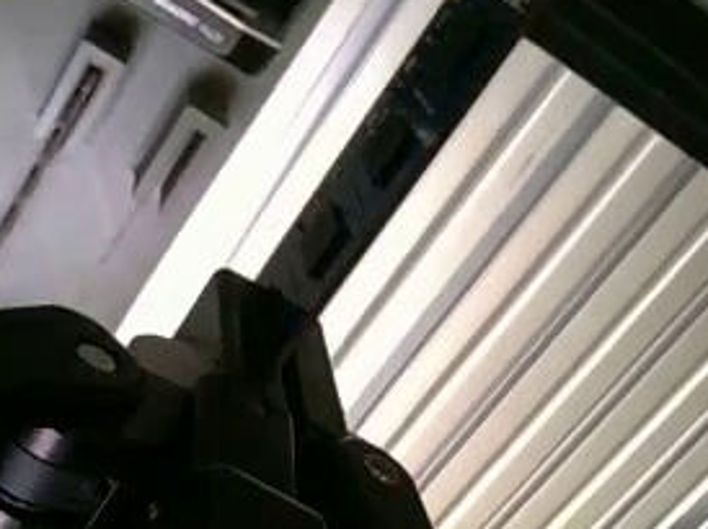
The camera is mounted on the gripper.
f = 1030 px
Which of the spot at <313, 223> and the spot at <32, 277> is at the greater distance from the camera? The spot at <32, 277>, I'd say.
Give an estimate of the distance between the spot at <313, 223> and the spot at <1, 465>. Looks like 6.9 centimetres.
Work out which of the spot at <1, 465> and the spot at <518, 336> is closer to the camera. Closer: the spot at <1, 465>
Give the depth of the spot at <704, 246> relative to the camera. About 37.8 centimetres.
